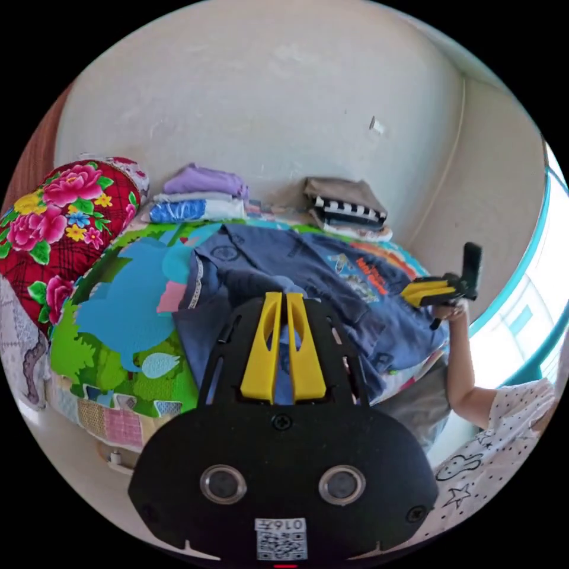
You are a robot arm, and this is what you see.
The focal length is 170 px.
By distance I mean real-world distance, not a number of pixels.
Work out how far pixel (309, 155) is from pixel (316, 356).
1143mm
Compute the depth of pixel (175, 157) in camera coordinates.
610mm
Compare pixel (192, 289) with pixel (213, 332): which one is closer to the camera?
pixel (213, 332)
Roughly how far is pixel (175, 157) from pixel (192, 289) in the actual scene?
860mm
I want to know how far pixel (316, 356) is from the camera.
74mm
